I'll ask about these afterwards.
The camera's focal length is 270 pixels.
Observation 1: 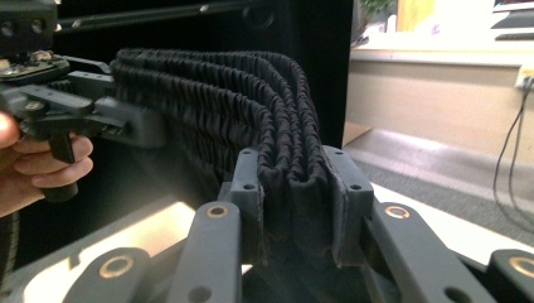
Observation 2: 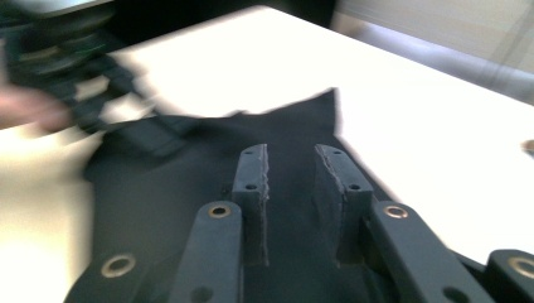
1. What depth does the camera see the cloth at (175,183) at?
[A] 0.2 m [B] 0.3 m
[B]
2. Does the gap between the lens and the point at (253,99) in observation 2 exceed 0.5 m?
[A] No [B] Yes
[A]
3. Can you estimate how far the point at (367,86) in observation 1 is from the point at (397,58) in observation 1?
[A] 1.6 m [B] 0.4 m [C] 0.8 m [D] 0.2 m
[D]
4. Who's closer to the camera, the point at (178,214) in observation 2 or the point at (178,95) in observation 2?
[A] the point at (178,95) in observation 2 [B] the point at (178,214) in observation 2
[B]
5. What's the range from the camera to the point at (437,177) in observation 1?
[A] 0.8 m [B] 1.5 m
[B]
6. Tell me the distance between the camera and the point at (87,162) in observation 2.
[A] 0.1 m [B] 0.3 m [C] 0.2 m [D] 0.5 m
[B]
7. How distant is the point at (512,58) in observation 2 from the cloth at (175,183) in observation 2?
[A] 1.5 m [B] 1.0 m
[A]
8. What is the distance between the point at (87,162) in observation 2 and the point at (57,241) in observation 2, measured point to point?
0.1 m.
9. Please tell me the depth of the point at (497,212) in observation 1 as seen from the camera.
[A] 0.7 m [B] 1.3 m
[B]
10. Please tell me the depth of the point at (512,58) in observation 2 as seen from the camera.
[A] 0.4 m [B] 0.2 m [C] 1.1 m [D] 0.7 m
[C]
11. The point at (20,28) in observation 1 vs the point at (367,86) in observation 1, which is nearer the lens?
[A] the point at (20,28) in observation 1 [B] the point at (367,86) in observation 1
[A]
